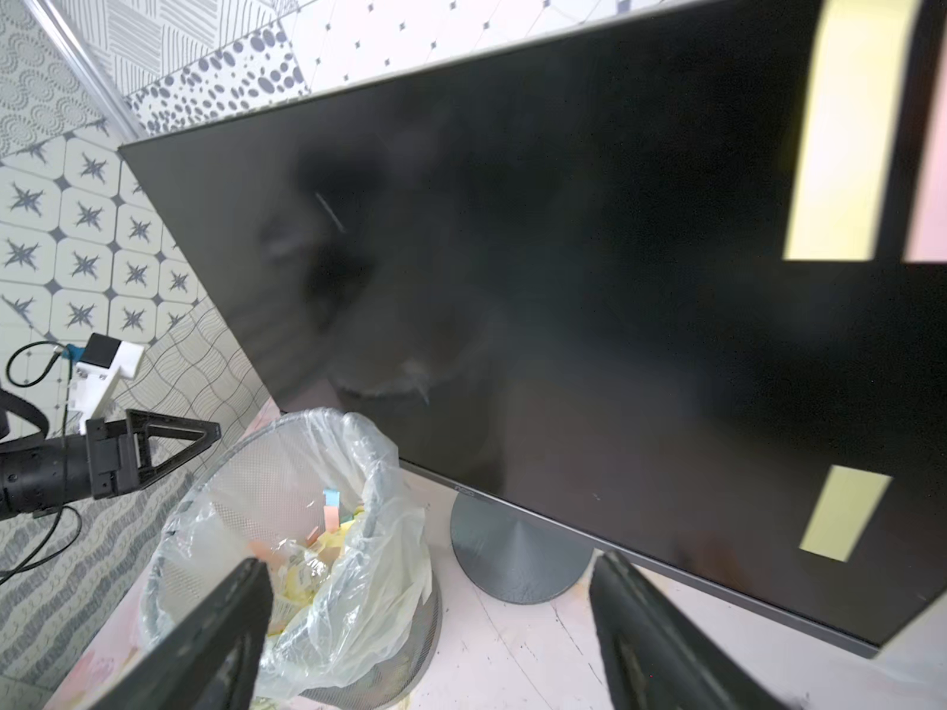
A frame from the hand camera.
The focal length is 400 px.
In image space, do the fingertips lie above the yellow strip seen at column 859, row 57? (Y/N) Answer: N
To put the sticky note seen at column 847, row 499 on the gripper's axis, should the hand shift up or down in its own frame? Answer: down
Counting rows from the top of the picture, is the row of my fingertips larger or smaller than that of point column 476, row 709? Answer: smaller
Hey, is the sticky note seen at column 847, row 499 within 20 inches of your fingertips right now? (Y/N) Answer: Y
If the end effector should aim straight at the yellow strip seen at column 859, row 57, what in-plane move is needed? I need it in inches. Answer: 5.0 inches right and 4.2 inches up
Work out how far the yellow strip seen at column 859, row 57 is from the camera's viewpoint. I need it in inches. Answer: roughly 4.6 inches
